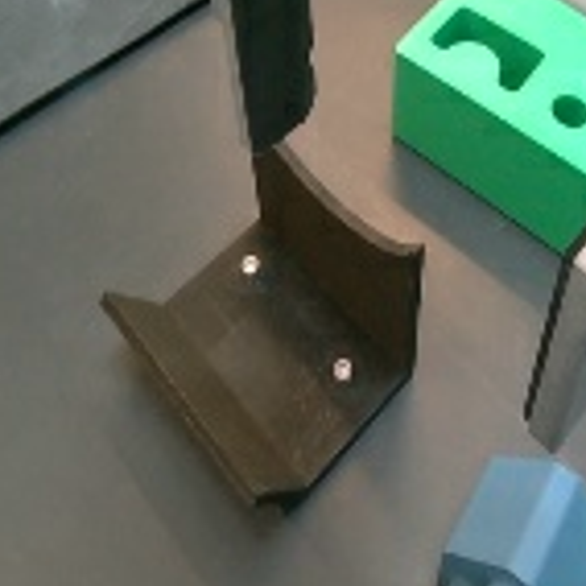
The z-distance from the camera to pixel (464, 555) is 245 millimeters.
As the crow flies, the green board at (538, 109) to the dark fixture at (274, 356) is 181 millimeters.
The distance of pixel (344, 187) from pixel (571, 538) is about 228 millimeters.
